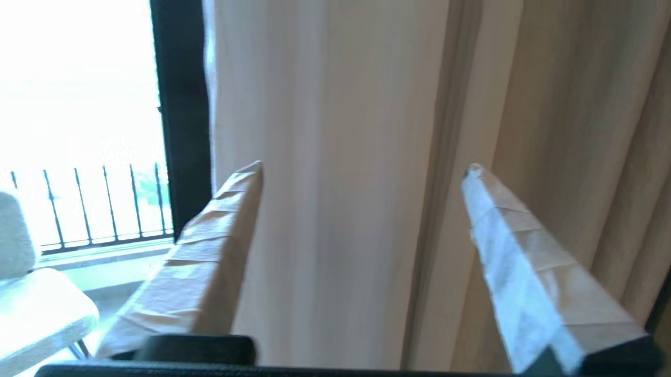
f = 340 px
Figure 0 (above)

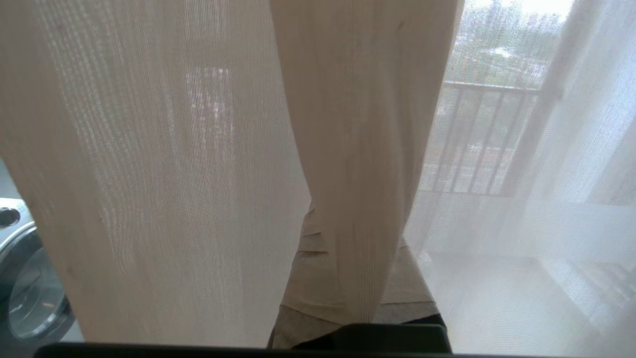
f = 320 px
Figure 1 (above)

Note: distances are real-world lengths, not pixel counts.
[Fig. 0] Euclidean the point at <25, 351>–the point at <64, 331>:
9 cm.
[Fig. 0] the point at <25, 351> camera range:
105 cm.
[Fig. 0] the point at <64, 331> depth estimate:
112 cm.
